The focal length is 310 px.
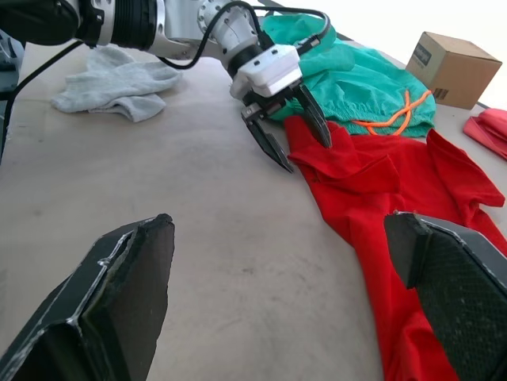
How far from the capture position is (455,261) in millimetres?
70

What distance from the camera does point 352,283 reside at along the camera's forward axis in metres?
0.251

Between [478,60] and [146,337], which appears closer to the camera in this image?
[146,337]

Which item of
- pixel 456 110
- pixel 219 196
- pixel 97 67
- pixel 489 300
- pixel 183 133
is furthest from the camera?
pixel 456 110

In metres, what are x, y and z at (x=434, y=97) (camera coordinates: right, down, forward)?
(0.348, -0.176, 0.580)

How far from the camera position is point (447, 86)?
56.6cm

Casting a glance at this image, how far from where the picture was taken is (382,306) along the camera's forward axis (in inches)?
8.83

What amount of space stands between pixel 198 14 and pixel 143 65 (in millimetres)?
183

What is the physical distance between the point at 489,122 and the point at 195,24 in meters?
0.490

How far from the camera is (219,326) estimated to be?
0.209 m

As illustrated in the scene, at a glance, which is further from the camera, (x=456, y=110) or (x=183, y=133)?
(x=456, y=110)

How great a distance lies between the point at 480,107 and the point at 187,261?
656 millimetres

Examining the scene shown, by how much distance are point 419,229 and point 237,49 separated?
12.25 inches

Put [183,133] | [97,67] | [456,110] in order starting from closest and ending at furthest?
[183,133] → [97,67] → [456,110]

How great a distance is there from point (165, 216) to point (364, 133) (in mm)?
395

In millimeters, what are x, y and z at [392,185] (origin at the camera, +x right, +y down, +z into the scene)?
(146, -5, 320)

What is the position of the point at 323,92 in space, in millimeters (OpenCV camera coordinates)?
(108, -147, 466)

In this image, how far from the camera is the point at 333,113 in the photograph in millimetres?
423

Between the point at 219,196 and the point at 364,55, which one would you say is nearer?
the point at 219,196

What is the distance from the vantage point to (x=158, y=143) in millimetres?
355

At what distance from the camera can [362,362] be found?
0.204m

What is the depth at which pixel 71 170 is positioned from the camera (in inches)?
11.87

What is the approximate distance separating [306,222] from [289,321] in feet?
0.335
